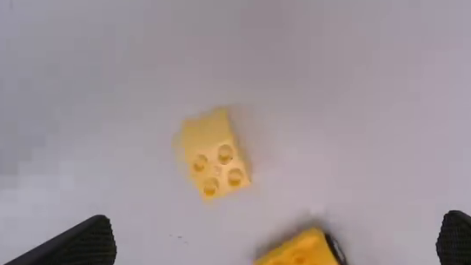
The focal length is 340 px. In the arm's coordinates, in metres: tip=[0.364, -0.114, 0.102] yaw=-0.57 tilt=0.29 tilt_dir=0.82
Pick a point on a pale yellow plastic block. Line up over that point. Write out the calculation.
Pale yellow plastic block: at (211, 153)
Going straight down, the gripper lands at: (266, 129)
Offset right in the picture ≈ -0.033 m
Offset up in the picture ≈ -0.009 m
Picture right, in the arm's axes = (cos(yaw), sin(yaw)) = (cos(-0.57), sin(-0.57)) = (0.842, -0.540)
Picture up, in the arm's axes = (-sin(yaw), cos(yaw)) = (0.540, 0.842)
Move = offset right * picture right + offset up * picture up = -0.033 * (0.842, -0.540) + (-0.009) * (0.540, 0.842) = (-0.033, 0.010) m
Goal = tip + move = (0.364, -0.114) + (-0.033, 0.010) = (0.331, -0.104) m
Length of the move = sqrt((-0.033)^2 + 0.010^2) = 0.034 m
Lined up before moving (within 0.02 m)? 0.034 >= 0.02, so no
